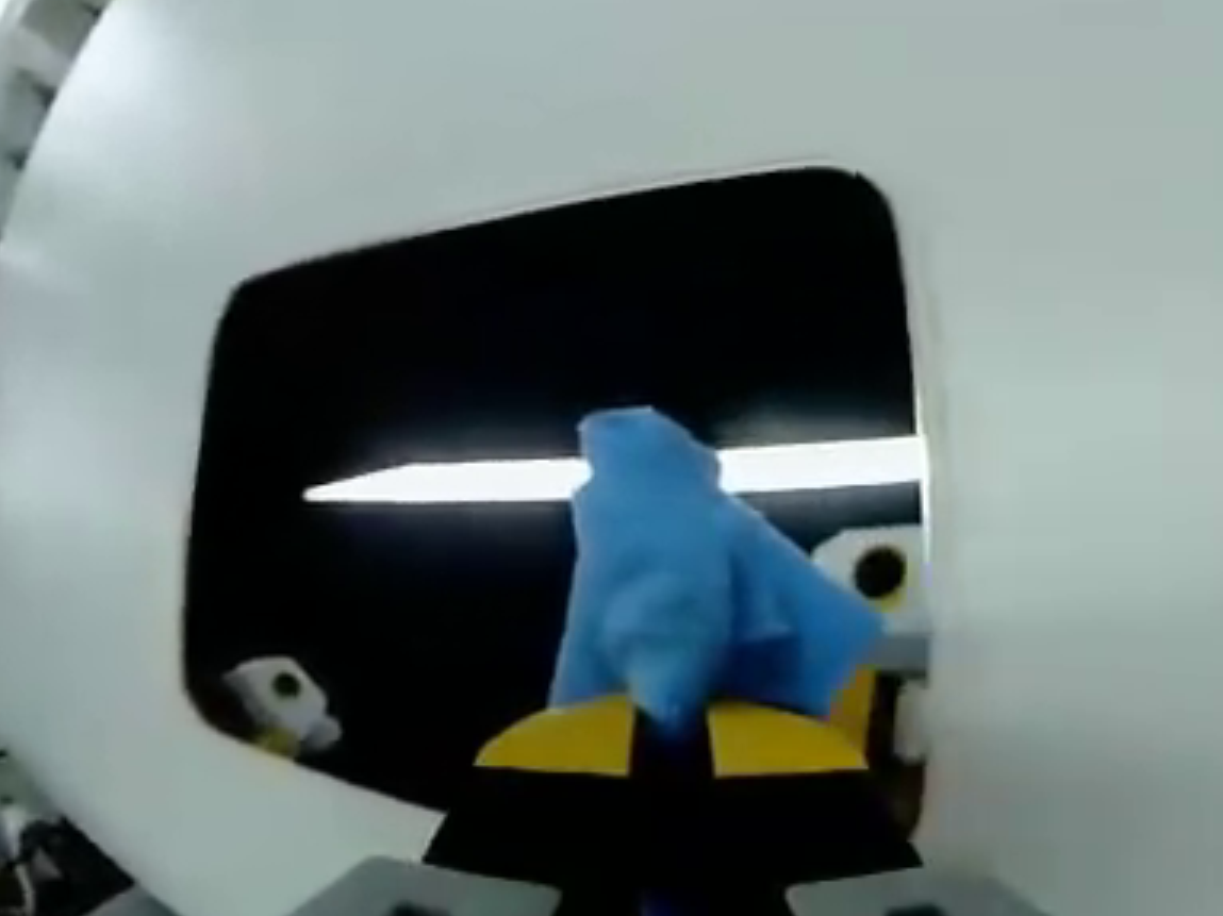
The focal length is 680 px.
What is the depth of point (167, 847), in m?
0.18
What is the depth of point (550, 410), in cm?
15.7
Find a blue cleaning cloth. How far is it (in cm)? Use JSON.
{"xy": [697, 608], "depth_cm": 10.3}
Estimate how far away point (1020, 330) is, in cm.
12.9
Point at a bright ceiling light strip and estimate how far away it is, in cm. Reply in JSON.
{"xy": [895, 461], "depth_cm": 12.7}
